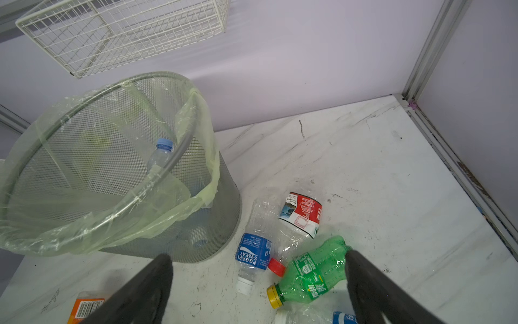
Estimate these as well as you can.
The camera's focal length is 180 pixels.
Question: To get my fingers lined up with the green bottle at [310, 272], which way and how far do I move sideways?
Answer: 8.8 cm right

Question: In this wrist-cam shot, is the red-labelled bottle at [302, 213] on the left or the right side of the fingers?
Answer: right

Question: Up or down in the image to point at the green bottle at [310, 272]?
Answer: down

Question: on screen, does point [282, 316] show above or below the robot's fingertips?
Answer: below

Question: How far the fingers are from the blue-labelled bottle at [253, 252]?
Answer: 26.0 cm

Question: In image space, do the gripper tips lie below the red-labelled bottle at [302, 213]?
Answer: yes

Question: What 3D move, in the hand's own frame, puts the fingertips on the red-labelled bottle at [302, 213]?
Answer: 9.3 cm right / 17.1 cm down / 22.2 cm forward

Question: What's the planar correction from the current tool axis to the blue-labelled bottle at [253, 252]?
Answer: 0.6 cm left / 20.3 cm down

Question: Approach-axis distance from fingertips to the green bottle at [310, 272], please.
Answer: 12.5 cm

